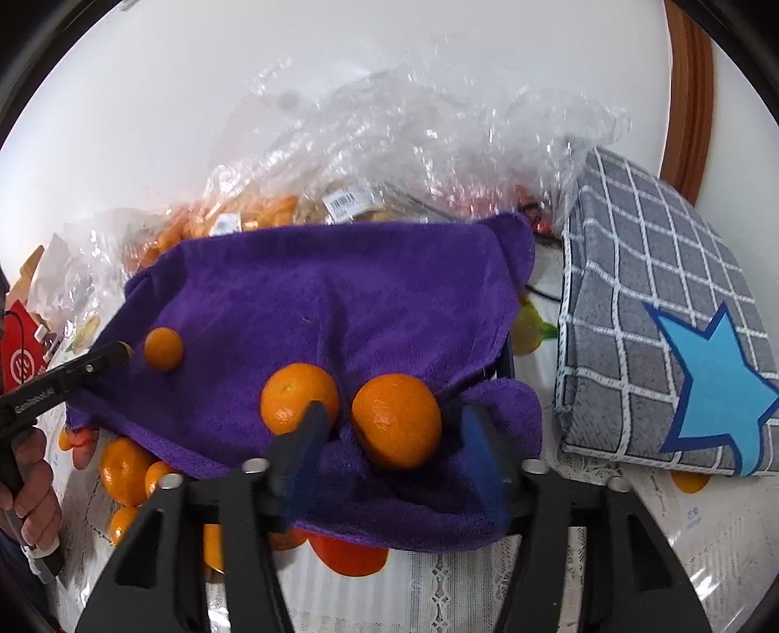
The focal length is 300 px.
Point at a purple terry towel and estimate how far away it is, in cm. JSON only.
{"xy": [361, 302], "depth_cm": 21.2}
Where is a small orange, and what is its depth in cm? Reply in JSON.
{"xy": [296, 385], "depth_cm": 13.2}
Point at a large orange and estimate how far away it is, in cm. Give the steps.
Position in the image: (396, 414)
Endpoints: (354, 430), (439, 413)
Apparent size = sqrt((439 - 354)^2 + (430 - 413)^2) = 87 px
Actual size ≈ 3.2 cm
Depth = focal length * actual size / apparent size = 300 * 3.2 / 87 = 11.0 cm
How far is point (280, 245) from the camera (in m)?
0.251
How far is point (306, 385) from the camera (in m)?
0.132
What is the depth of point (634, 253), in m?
0.177
